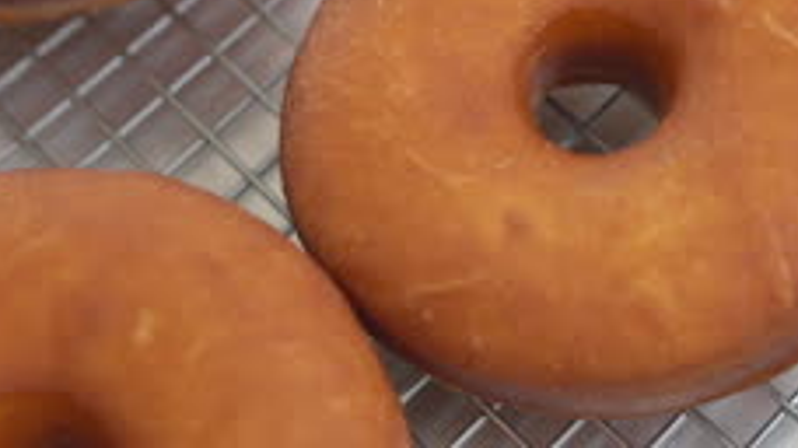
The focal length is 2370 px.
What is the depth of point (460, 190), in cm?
32.7
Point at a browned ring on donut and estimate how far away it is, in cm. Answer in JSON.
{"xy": [645, 211], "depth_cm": 32.4}
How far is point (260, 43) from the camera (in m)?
0.388
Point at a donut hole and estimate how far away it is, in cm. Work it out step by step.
Location: (600, 85)
Edges: (537, 120), (666, 47)
Apparent size = √((666 − 537)² + (120 − 47)²) = 148 px
Physical size ≈ 2.3 cm
Depth = focal length × physical size ÷ apparent size = 2370 × 2.3 ÷ 148 = 36.8 cm
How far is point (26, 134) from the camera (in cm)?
38.2
